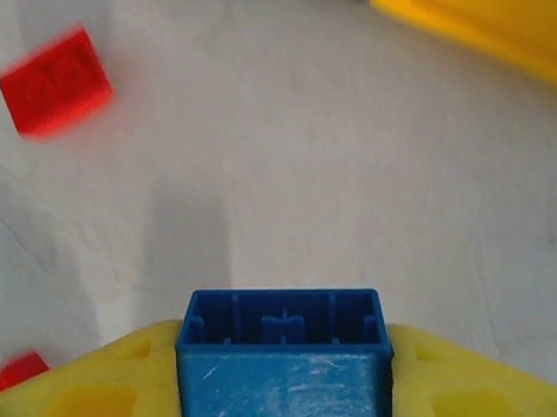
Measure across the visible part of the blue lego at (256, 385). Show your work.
Physical span ~ 2.7 cm
Edge pixels: (180, 385), (390, 385)
Apparent span = 390 - 180 = 210 px
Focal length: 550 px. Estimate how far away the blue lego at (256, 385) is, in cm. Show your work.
Depth = focal length * physical span / apparent span = 550 * 2.7 / 210 = 7.1 cm
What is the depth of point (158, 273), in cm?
24.8
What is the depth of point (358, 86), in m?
0.237
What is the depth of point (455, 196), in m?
0.226
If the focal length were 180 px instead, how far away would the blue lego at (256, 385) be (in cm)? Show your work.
Depth = focal length * physical span / apparent span = 180 * 2.7 / 210 = 2.3 cm
